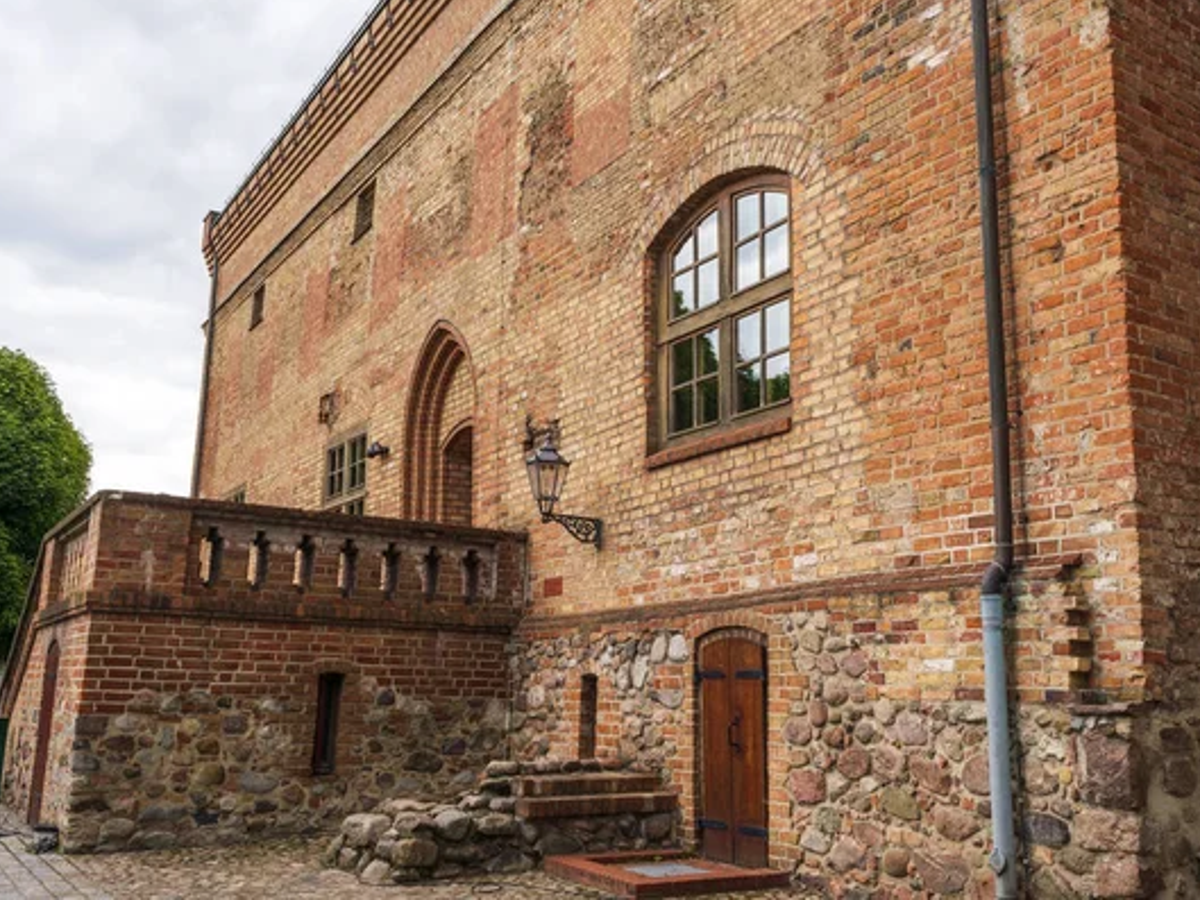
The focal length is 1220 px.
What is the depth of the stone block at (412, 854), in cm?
806.2
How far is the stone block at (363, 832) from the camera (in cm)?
848.4
